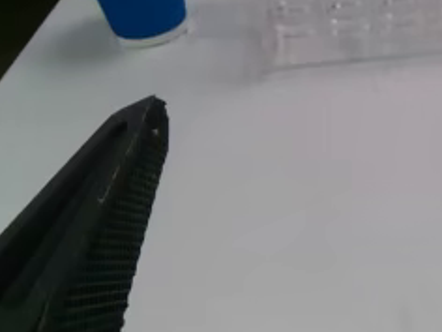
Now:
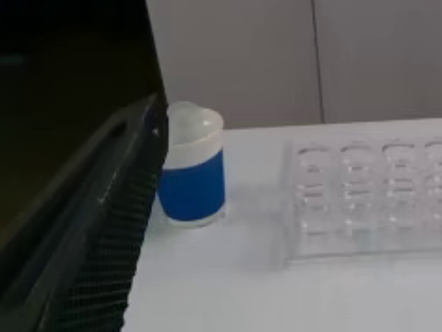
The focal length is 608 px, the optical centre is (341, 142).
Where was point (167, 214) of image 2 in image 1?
[116, 33]
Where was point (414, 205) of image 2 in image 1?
out of view
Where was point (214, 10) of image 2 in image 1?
out of view
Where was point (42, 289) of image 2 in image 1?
on the gripper
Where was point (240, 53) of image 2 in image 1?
out of view
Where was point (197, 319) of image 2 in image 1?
hidden
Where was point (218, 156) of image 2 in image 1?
out of view
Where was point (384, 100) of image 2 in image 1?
out of view
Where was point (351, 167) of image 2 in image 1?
out of view
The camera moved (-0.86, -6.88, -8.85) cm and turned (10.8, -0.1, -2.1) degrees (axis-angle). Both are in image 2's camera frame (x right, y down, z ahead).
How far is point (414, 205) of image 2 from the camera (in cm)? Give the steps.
Match in image 1: out of view, so can't triangulate
Estimated depth: about 49.0 cm
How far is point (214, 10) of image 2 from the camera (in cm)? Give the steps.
Match in image 1: out of view, so can't triangulate
Estimated depth: about 131.5 cm
